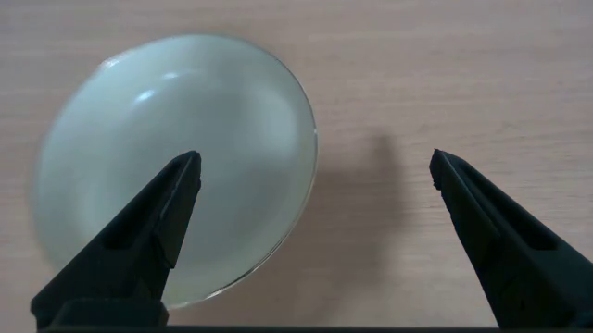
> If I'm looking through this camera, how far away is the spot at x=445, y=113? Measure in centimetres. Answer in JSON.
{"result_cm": 17.8}
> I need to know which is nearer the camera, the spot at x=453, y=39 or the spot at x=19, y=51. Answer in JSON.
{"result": "spot at x=453, y=39"}
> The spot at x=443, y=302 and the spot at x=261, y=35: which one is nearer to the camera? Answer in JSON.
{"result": "spot at x=443, y=302"}
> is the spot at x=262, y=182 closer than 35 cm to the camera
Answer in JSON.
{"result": true}
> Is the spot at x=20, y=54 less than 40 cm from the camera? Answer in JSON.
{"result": true}
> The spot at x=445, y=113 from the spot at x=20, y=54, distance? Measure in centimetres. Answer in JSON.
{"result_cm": 31.7}
